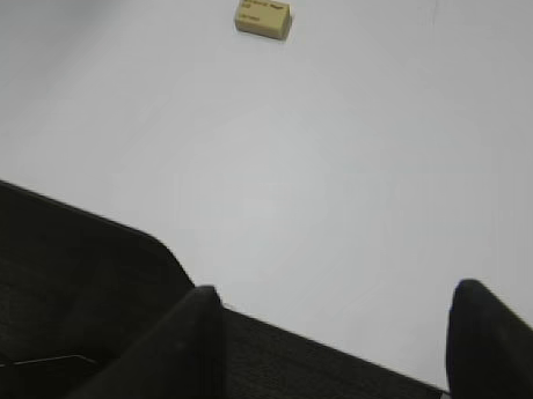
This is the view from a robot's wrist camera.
The photo places the eraser at (258, 15) at a depth of 36.3 cm.
The end effector points straight at the eraser at (258, 15) after shifting 4.6 cm left and 3.4 cm up.
